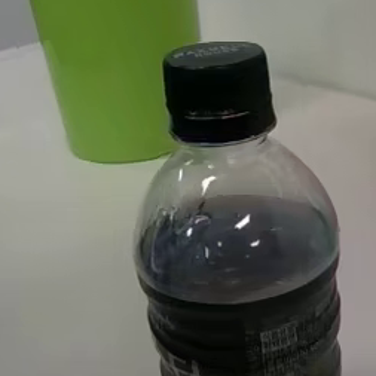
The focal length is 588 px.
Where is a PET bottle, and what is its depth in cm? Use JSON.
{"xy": [241, 307], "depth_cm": 17.3}
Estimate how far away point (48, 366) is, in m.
0.324
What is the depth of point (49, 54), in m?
0.530
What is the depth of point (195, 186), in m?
0.172
